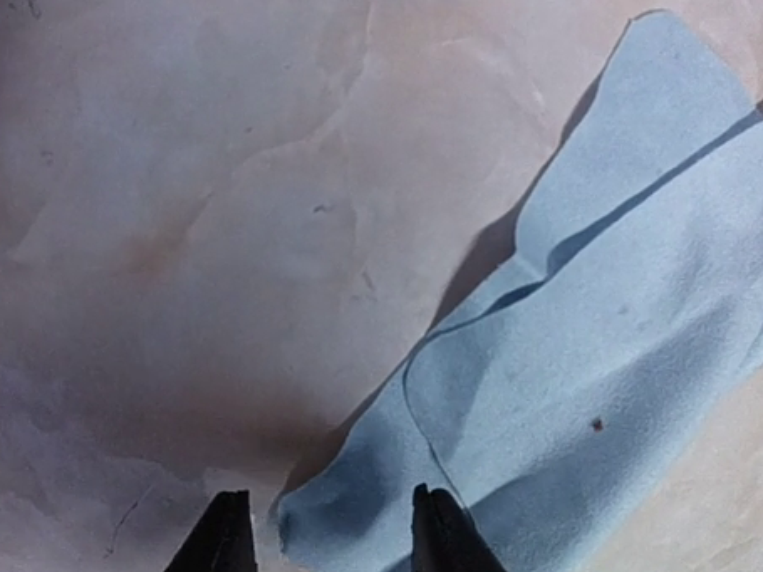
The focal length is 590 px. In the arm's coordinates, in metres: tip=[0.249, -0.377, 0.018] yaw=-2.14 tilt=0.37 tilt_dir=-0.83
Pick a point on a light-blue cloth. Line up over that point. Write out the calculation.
Light-blue cloth: pixel (690, 228)
Spot straight below the gripper: (327, 489)
Error right in the image ≈ 0.075 m
Error up in the image ≈ 0.046 m
Image right, in the arm's axes = (cos(yaw), sin(yaw)) = (cos(-2.14), sin(-2.14)) = (-0.539, -0.842)
Image up, in the arm's axes = (-sin(yaw), cos(yaw)) = (0.842, -0.539)
Move = error right × image right + error up × image up = 0.075 × (-0.539, -0.842) + 0.046 × (0.842, -0.539) = (-0.002, -0.088) m
Goal = tip + move = (0.249, -0.377) + (-0.002, -0.088) = (0.247, -0.465) m
Distance to move = √((-0.002)² + (-0.088)²) = 0.088 m
Lined up to begin with (within 0.02 m)? 0.088 ≥ 0.02, so no
